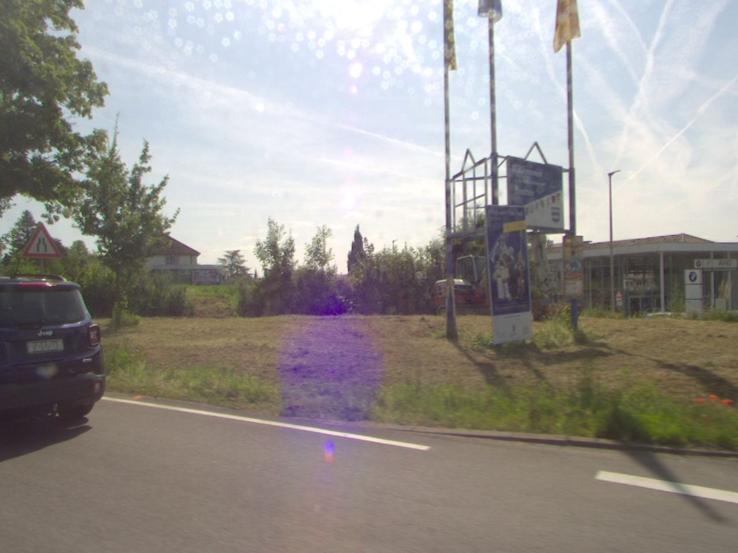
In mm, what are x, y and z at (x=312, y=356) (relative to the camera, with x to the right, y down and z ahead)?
(-1169, 1571, 11561)

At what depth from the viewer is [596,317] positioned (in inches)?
852

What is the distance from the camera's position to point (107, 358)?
5.59m

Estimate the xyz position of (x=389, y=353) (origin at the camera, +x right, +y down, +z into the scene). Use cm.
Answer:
(42, 159, 1222)

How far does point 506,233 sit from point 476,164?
200 cm

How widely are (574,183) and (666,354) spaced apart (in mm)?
5317

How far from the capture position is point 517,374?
932 centimetres

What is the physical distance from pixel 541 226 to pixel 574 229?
149 cm

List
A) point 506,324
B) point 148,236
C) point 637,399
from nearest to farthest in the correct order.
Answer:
point 637,399 < point 506,324 < point 148,236

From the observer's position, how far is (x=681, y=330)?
608 inches

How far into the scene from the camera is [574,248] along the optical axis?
602 inches

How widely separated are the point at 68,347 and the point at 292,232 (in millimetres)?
24580

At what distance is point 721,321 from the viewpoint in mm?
16537

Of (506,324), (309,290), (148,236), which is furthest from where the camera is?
(309,290)

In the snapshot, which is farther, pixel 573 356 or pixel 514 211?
pixel 514 211

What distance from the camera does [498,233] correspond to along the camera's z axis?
43.0ft

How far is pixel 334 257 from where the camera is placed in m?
29.3

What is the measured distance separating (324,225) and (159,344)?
53.6 ft

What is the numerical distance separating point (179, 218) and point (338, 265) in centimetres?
1131

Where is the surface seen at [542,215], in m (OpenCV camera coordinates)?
(4.22, -1.43, 14.30)

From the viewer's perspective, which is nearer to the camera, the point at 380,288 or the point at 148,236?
the point at 148,236

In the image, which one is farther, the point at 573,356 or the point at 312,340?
the point at 312,340

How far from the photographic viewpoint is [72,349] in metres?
5.34
